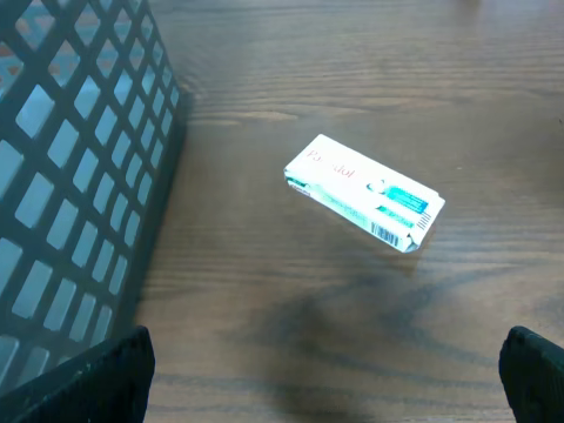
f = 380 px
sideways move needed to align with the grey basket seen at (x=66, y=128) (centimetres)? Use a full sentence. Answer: Seen from the wrist camera, the grey basket is offset from the fingertips by 14.0 cm left.
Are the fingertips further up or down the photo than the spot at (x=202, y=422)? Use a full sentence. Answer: The fingertips are further up in the photo.
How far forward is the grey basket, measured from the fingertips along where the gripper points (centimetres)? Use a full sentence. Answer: Along where the gripper points, the separation between its tips and the grey basket is 13.0 cm.
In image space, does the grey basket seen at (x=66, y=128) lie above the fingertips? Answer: Yes.
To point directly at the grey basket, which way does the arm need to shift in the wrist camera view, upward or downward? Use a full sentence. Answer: Aiming the end effector at the grey basket requires, in the camera image, a move up.
